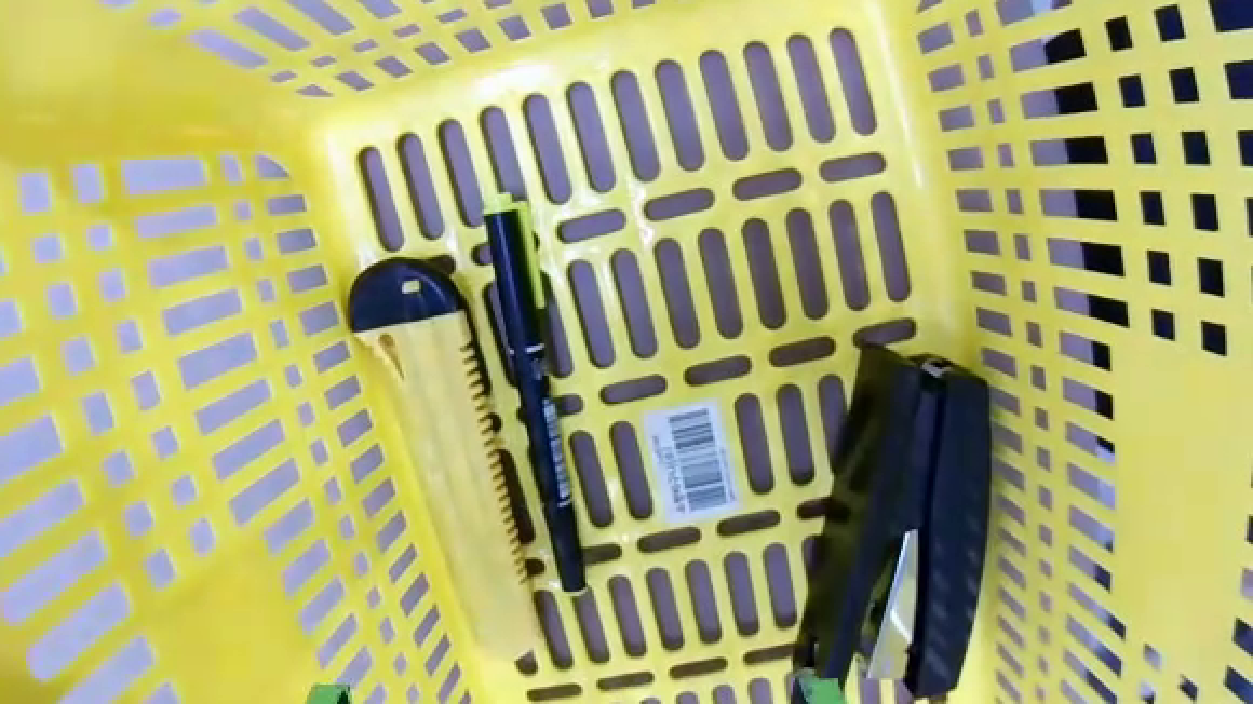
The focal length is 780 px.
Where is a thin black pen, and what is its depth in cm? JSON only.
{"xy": [536, 402], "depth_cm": 24.3}
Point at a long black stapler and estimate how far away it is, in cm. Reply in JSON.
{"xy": [910, 521], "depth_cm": 22.0}
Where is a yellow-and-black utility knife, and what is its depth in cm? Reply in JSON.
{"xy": [448, 469], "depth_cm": 24.5}
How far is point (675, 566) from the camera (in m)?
0.266
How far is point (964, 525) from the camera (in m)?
0.219
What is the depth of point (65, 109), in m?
0.128
